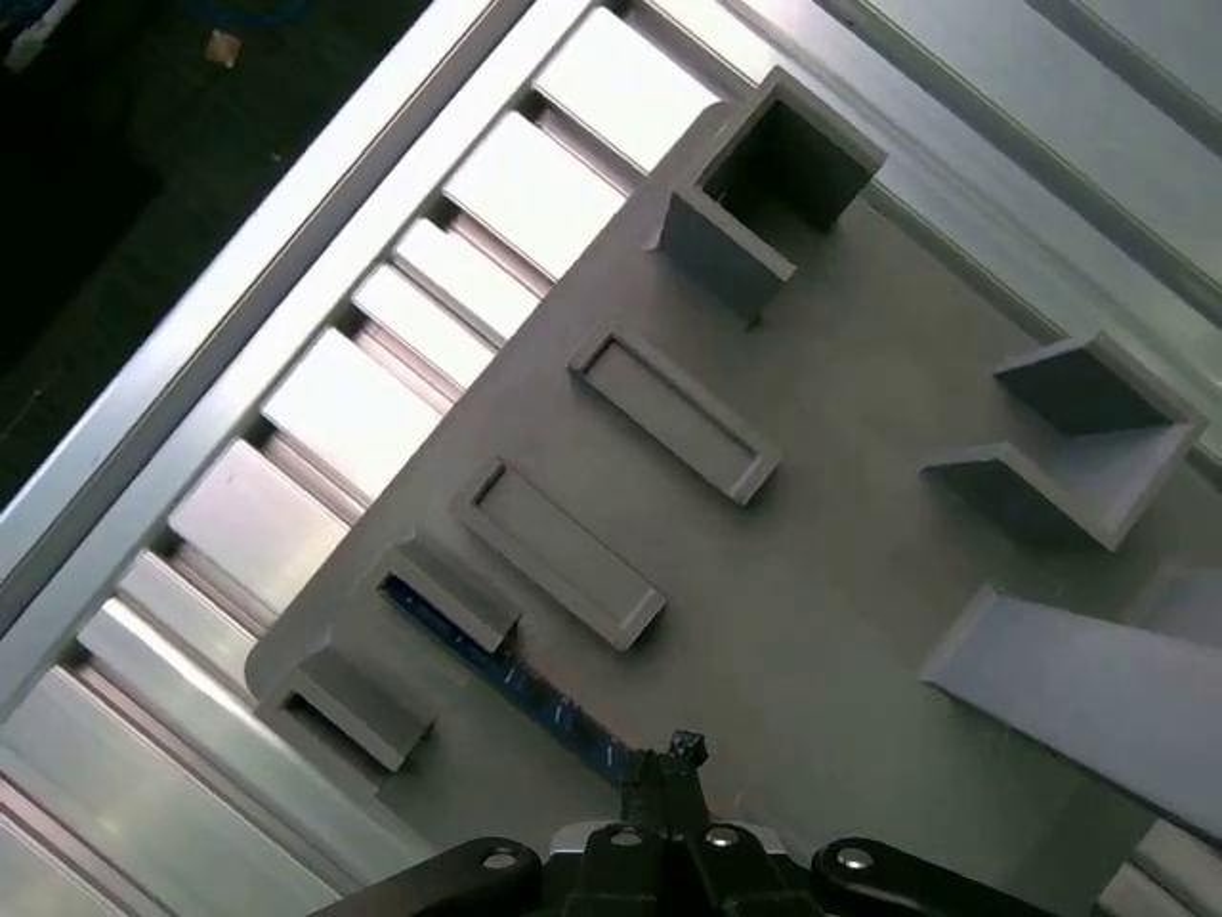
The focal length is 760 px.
- What would the grey slab-shaped fixture at (x=617, y=363) measure tip to tip? Tell me briefly.
- It comes to about 0.057 meters.
- Let me check the distance from the grey slab-shaped fixture at (x=617, y=363) to the grey holder at (x=1079, y=472). Tell me briefly.
- ~0.120 meters
- Tell me how wide the grey slab-shaped fixture at (x=617, y=363) is. Tell me briefly.
- I'd say 0.017 meters.
